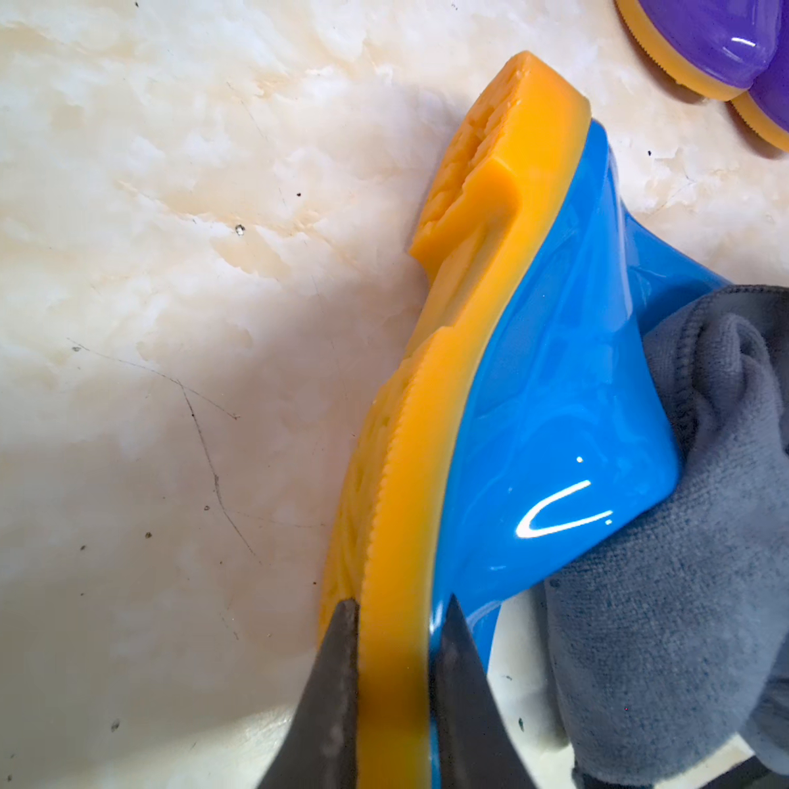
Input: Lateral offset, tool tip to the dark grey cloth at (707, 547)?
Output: 9.1 cm right.
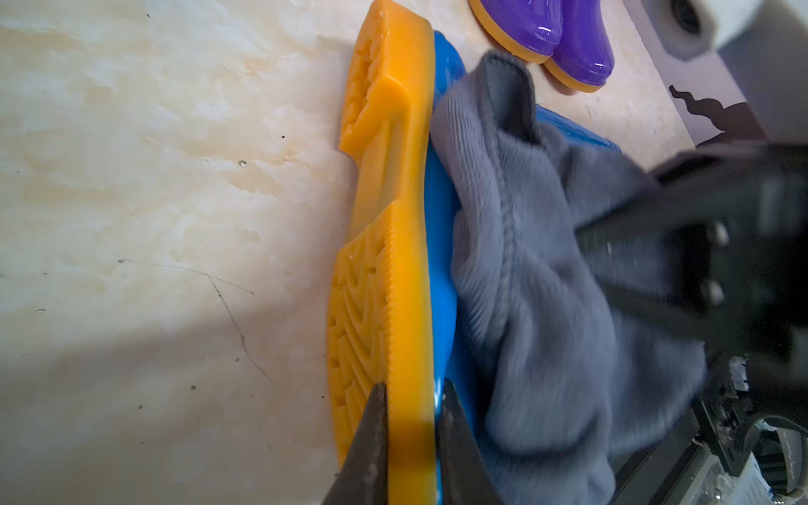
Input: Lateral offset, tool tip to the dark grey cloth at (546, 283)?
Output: 4.9 cm right.
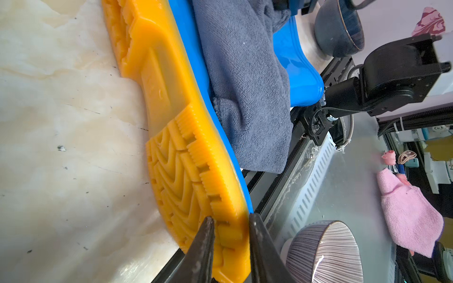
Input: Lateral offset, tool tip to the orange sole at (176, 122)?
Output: 3.1 cm left.
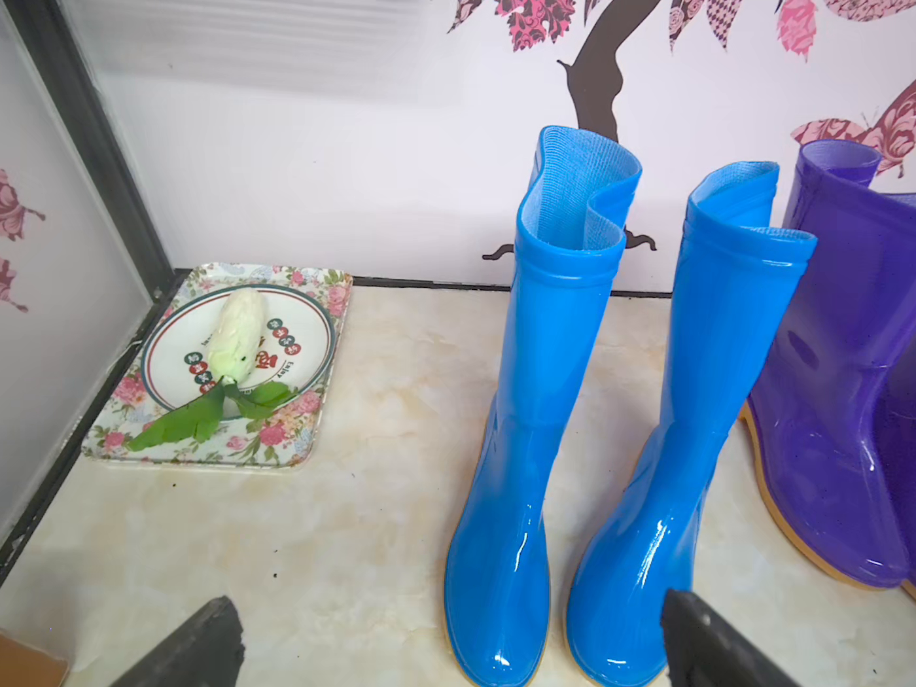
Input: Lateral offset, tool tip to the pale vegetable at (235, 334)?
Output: 22.1 cm left.
